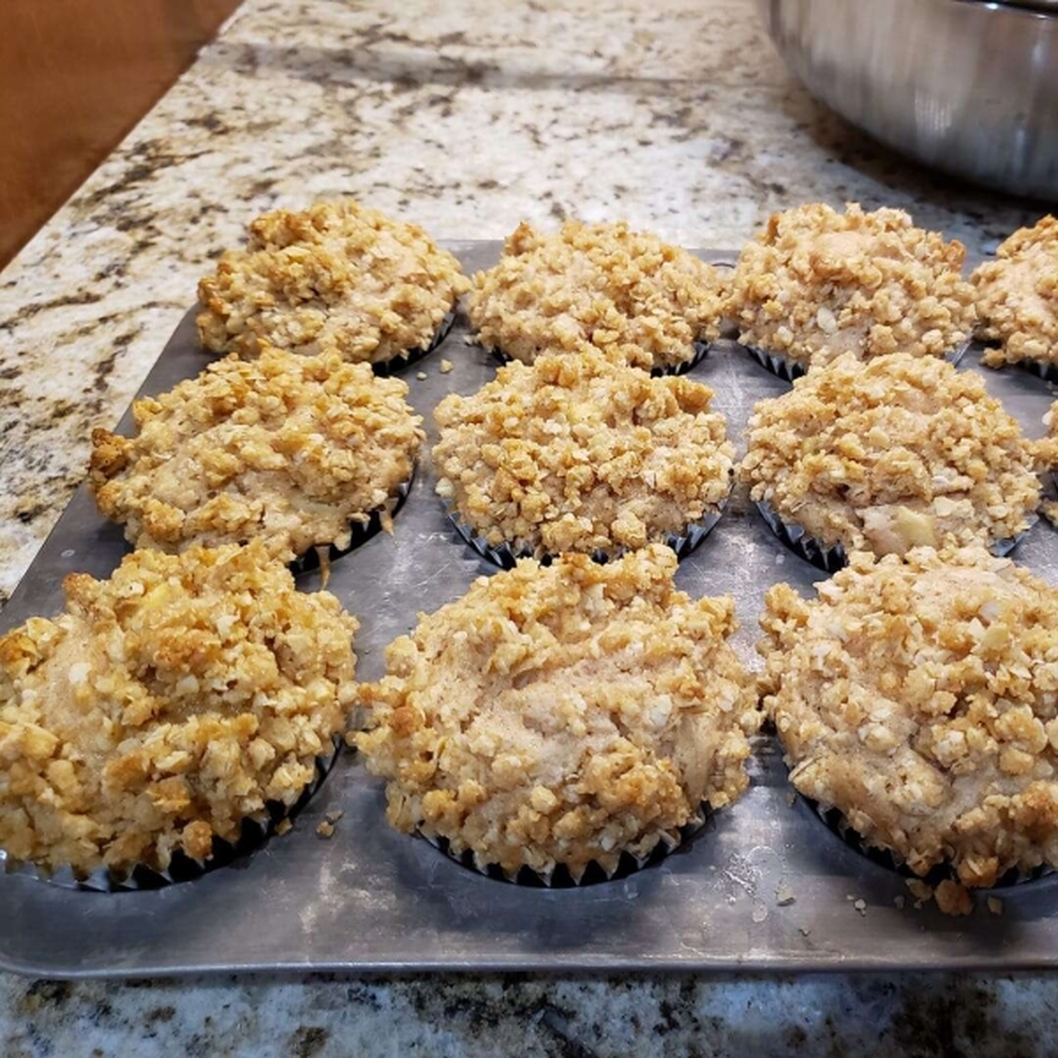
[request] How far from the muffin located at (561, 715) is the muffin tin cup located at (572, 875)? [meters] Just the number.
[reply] 0.035
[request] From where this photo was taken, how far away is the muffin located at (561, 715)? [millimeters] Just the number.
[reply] 343
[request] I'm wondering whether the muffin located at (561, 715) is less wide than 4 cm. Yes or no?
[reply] no
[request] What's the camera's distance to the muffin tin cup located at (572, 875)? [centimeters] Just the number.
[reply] 34.3
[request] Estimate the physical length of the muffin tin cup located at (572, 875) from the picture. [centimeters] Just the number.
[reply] 6.1
